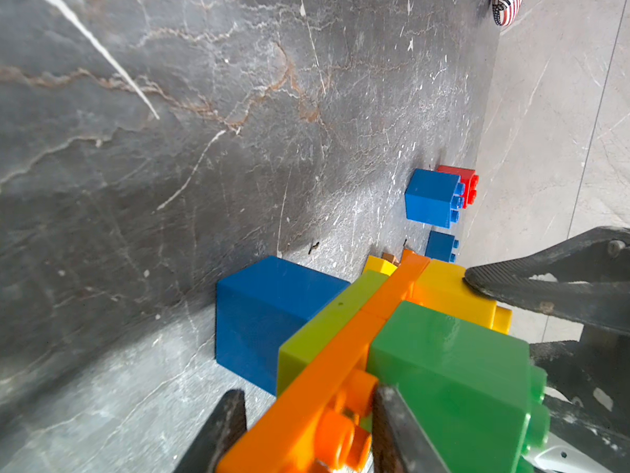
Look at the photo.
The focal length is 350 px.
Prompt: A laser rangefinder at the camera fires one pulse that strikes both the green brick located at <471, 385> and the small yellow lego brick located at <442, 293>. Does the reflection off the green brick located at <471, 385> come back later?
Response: No.

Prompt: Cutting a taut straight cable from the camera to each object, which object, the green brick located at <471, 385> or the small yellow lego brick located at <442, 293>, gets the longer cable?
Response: The small yellow lego brick.

